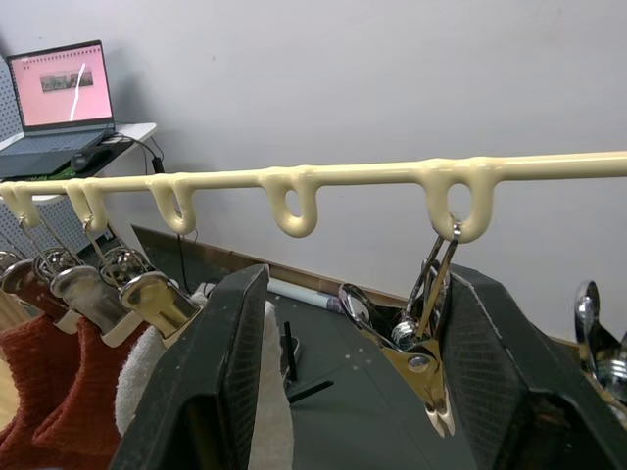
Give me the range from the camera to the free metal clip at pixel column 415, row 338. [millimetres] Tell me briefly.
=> Close to 97 millimeters.
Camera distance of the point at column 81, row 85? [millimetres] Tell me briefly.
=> About 1036 millimeters.
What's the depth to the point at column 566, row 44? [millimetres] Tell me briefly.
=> 638 millimeters, roughly.
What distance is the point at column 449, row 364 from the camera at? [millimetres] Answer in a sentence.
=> I'd say 89 millimeters.
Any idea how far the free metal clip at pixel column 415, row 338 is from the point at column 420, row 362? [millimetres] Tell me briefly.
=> approx 7 millimeters
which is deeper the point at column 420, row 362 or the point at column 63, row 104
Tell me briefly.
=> Probably the point at column 63, row 104.
